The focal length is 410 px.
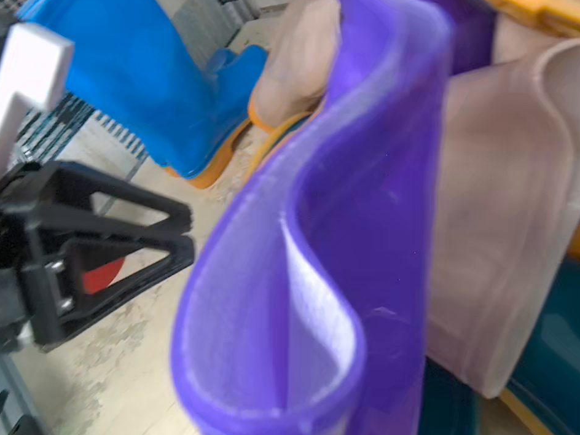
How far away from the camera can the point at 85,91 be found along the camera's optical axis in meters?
0.468

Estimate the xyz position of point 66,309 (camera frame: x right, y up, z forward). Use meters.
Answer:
(-0.112, -0.043, 0.203)

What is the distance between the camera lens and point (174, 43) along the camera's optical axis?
53.9 cm

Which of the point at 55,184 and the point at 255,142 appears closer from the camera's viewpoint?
the point at 55,184

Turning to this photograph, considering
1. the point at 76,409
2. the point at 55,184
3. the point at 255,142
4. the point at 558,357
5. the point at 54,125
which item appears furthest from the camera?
the point at 54,125

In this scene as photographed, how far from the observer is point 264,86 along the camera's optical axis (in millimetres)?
518

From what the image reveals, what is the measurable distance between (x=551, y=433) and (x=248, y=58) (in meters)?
0.583

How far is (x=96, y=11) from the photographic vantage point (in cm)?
45.7

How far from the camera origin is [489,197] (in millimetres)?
227

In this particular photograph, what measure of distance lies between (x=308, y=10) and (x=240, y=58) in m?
0.278

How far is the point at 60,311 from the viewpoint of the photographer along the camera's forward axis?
201 millimetres

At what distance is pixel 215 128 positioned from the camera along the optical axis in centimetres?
58.5

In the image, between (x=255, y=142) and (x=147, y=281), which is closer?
(x=147, y=281)

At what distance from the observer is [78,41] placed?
17.52 inches

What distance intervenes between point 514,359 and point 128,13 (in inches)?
19.71

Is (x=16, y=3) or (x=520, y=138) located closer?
(x=520, y=138)

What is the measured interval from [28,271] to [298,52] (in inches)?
11.99

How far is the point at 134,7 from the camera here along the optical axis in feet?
1.617

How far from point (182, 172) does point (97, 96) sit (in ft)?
0.471

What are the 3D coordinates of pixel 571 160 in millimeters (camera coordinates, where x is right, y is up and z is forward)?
(131, 24, 196)

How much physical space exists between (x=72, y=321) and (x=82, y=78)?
331mm

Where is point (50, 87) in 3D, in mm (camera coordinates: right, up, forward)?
(-112, 56, 196)

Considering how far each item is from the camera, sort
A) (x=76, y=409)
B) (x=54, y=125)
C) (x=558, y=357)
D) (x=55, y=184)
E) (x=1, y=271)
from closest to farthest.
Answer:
(x=1, y=271)
(x=558, y=357)
(x=55, y=184)
(x=76, y=409)
(x=54, y=125)
